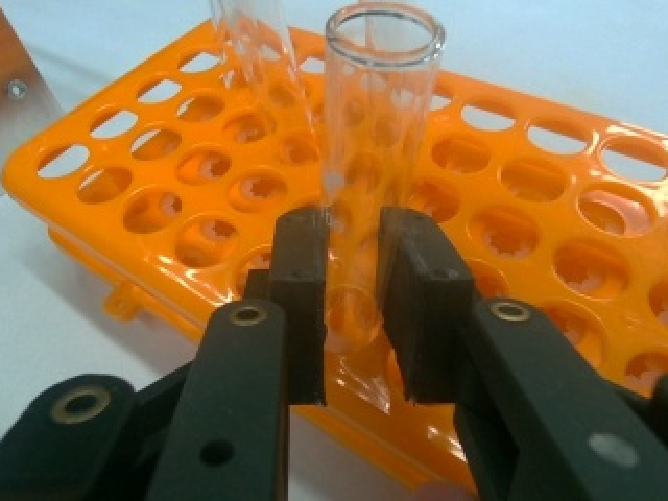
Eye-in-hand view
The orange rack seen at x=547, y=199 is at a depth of 13.2 centimeters.
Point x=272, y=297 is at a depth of 7.8 centimeters.
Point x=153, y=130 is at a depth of 15.7 centimeters.
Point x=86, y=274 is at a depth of 18.0 centimeters.
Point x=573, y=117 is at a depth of 14.8 centimeters.
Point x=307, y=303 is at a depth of 7.7 centimeters.
